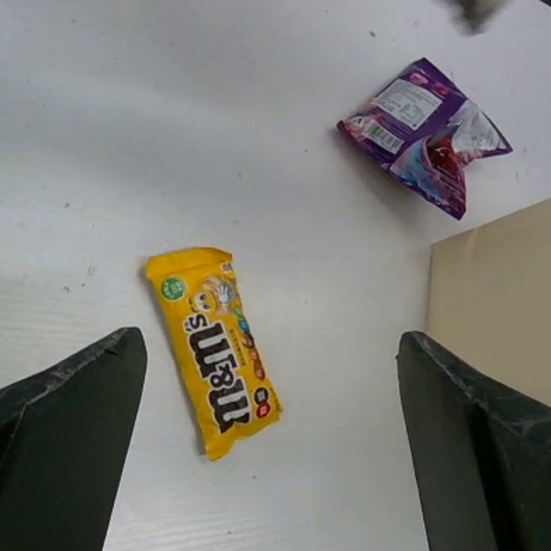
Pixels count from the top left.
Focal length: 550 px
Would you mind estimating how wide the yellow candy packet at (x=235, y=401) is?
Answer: Approximately 53 mm.
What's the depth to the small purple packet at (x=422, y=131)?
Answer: Approximately 495 mm.
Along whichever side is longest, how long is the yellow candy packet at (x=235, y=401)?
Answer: Approximately 133 mm.
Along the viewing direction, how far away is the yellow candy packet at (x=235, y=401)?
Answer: Approximately 361 mm.
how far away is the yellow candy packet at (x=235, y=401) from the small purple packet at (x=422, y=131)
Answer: Approximately 295 mm.
